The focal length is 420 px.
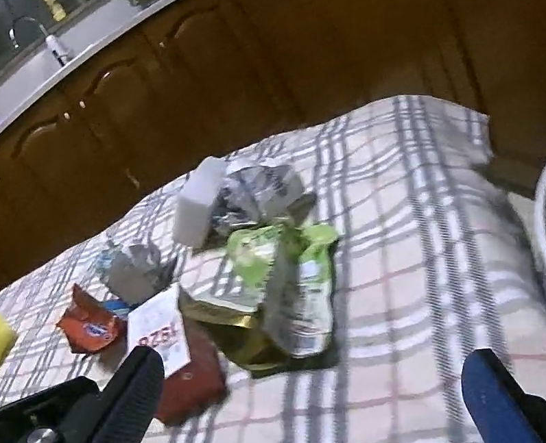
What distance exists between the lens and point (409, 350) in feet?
0.607

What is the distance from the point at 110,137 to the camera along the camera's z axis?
4.666 feet

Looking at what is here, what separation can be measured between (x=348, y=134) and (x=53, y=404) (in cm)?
30.9

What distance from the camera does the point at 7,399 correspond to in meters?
0.361

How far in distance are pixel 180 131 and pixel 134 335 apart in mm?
1330

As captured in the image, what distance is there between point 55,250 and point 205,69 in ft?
2.876

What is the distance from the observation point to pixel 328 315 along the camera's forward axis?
224 millimetres

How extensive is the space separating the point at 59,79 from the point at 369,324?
4.758 ft

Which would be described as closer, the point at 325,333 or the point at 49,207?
the point at 325,333

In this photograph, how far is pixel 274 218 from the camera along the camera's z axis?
30.6cm

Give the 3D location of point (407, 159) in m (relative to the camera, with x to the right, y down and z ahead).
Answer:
(0.094, -0.044, 0.285)

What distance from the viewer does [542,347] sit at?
0.140 metres

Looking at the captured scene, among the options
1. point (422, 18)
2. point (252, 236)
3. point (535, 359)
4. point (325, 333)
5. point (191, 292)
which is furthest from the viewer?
point (422, 18)

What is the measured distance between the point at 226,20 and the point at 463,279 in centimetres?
148.1

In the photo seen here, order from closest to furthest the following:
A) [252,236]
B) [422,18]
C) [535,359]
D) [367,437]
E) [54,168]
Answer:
1. [535,359]
2. [367,437]
3. [252,236]
4. [422,18]
5. [54,168]

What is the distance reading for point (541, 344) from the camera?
0.141 metres

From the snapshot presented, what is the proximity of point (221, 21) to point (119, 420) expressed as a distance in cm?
155.4

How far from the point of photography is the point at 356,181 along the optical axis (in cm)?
30.7

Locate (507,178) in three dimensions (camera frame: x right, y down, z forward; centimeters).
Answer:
(51.5, -10.0, 83.5)

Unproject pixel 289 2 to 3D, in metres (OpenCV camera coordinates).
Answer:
(0.038, -0.638, 1.117)

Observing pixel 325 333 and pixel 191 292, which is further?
pixel 191 292

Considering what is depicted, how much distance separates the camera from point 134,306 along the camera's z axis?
349mm

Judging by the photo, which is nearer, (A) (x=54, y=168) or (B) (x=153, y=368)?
(B) (x=153, y=368)
